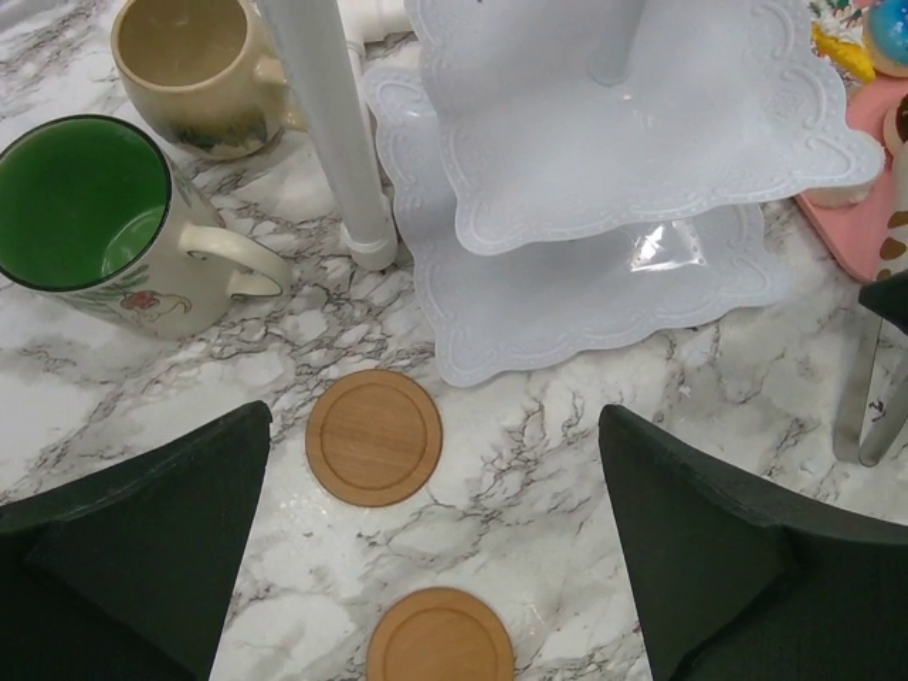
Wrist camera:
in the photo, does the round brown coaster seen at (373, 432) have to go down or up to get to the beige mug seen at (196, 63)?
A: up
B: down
A
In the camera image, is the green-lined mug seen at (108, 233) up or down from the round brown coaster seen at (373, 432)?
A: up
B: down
A
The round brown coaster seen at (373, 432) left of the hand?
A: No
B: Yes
B
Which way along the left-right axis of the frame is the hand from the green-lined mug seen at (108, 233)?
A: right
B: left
A
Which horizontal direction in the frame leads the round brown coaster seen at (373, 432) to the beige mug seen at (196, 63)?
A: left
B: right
A
